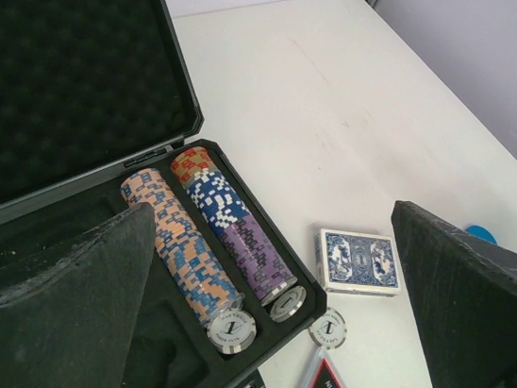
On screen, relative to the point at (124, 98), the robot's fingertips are lower.
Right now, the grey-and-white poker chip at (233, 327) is 0.221 m from the gripper tips.
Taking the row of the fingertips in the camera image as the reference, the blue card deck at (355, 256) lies below it.
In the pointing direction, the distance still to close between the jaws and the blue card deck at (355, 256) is 0.120 m.
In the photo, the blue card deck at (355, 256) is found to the right of the gripper.
